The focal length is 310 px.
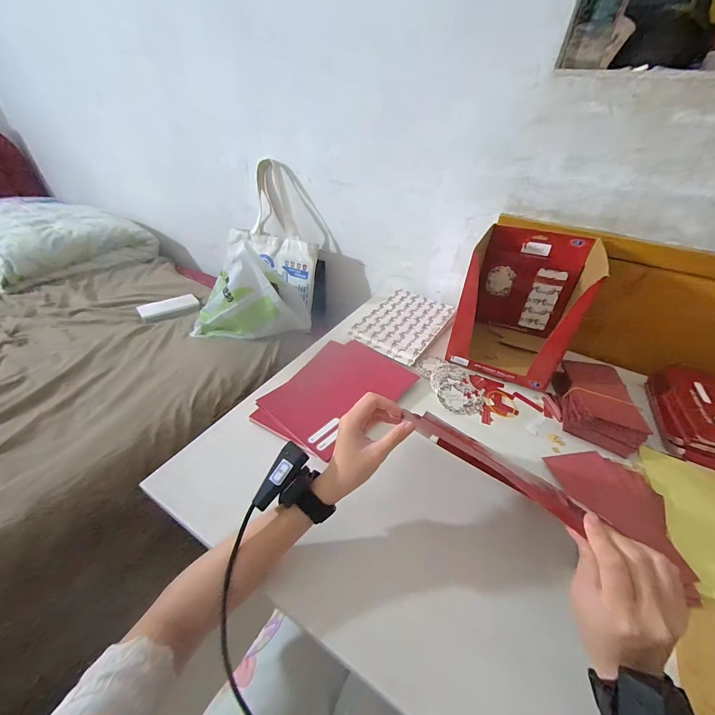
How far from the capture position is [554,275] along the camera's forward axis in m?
0.684

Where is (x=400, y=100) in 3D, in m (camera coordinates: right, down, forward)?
(0.096, -0.577, 0.695)

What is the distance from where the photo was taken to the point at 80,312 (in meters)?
0.980

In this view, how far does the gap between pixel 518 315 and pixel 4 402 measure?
1.173 meters

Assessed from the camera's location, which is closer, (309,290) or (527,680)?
(527,680)

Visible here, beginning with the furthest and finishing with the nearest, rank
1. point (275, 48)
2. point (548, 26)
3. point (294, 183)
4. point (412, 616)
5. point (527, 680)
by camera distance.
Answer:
point (294, 183) > point (275, 48) > point (548, 26) > point (412, 616) > point (527, 680)

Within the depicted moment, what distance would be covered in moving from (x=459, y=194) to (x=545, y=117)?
0.201 meters

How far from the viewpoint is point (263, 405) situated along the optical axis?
1.771 feet

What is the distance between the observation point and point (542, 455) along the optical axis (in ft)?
1.651

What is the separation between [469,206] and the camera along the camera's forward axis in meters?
0.740

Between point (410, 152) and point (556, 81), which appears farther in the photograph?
point (410, 152)

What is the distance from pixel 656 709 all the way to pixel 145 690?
375 millimetres

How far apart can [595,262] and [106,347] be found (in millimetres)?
1194

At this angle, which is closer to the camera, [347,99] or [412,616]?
[412,616]

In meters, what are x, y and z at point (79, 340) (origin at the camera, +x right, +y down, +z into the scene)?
(-0.773, -0.048, 0.857)

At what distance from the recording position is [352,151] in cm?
81.8

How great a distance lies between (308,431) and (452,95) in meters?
0.742

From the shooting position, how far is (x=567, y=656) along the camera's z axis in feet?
0.960

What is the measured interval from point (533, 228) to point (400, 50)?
0.467 meters

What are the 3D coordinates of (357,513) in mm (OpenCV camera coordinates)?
(0, 212, 419)

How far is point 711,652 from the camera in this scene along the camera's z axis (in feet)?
1.032

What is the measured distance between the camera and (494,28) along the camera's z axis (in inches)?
22.80

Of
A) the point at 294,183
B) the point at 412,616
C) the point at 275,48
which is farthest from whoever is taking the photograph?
the point at 294,183
